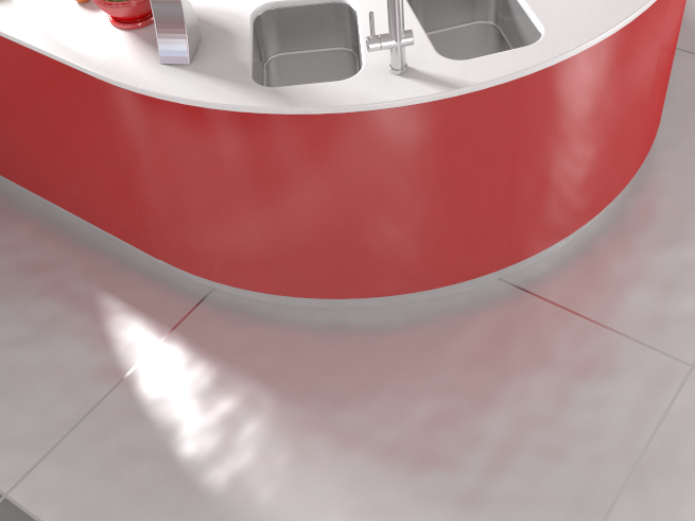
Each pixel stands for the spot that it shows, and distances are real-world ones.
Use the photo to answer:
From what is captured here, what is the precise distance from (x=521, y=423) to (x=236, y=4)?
152cm

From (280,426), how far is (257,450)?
0.35 ft

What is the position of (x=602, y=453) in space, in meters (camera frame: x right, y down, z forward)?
(0.74, 0.56, 2.71)

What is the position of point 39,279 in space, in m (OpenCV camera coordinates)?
(-1.09, 0.07, 3.37)

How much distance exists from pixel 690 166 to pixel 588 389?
1108 millimetres

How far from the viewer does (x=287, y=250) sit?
2.92 metres

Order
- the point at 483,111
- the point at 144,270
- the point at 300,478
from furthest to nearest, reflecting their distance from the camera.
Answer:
the point at 144,270 > the point at 300,478 > the point at 483,111

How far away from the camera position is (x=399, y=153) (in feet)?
8.58

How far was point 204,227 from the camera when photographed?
2.96 meters

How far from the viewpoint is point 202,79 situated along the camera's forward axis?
103 inches

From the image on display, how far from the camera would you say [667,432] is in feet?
8.99

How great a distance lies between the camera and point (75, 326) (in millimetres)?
3210

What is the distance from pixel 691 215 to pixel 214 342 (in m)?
1.72

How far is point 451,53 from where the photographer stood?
2904 millimetres

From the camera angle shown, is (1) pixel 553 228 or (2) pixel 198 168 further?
(1) pixel 553 228

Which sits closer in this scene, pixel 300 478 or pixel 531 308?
pixel 300 478

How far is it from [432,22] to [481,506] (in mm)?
1478

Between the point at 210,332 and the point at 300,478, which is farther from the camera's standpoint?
the point at 210,332

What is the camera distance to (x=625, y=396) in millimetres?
2838

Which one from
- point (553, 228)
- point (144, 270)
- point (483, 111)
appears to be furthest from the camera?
point (144, 270)

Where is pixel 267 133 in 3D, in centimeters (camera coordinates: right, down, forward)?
(-22, -35, 257)

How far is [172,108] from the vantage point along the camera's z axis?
2612 millimetres

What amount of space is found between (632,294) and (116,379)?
5.63 feet
